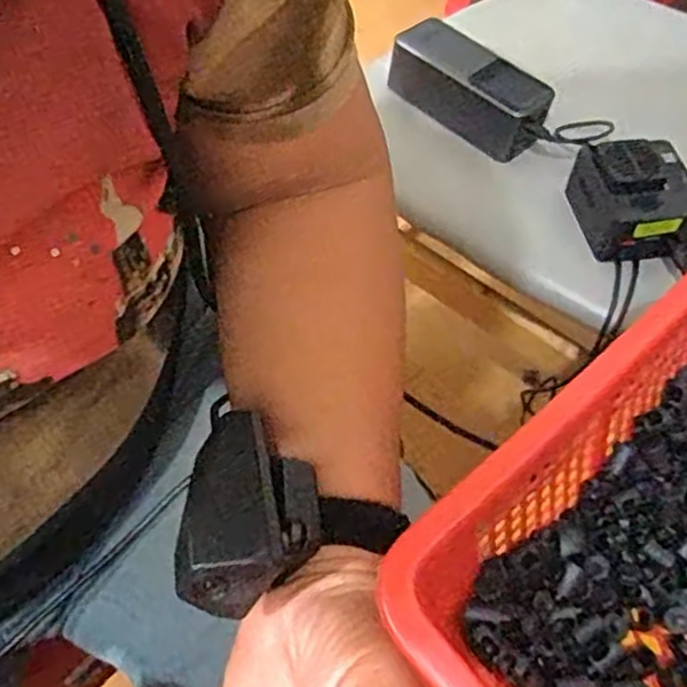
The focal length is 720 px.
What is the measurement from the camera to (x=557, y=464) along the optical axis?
256mm

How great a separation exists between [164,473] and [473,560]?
0.574 feet

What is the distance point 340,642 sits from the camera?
0.22 metres

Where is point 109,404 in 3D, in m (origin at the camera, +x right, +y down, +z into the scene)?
(-0.089, 0.023, 0.280)

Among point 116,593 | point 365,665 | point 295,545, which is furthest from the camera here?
point 116,593

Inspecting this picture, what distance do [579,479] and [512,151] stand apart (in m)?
0.35

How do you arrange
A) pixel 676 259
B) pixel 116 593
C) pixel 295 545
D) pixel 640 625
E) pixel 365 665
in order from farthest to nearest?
pixel 676 259
pixel 116 593
pixel 640 625
pixel 295 545
pixel 365 665

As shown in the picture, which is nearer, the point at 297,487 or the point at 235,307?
the point at 297,487

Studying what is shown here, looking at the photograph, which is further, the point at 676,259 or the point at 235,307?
the point at 676,259

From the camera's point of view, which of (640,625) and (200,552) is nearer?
(200,552)

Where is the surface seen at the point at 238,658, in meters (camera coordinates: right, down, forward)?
(-0.036, 0.107, 0.253)

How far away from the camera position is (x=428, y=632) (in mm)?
209

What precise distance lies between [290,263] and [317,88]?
0.07 meters

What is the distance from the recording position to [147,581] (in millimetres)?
353

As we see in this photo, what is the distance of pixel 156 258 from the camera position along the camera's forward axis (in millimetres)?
247

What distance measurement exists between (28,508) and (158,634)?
0.13 metres

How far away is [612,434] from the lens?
0.930 feet

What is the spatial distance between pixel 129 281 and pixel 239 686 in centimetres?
13.9

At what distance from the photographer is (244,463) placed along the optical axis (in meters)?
0.26

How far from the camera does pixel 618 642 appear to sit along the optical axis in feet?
0.86

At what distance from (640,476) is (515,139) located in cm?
35.1

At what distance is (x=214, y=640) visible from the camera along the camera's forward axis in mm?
342

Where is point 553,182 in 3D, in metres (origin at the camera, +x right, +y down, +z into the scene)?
(0.185, -0.142, 0.628)
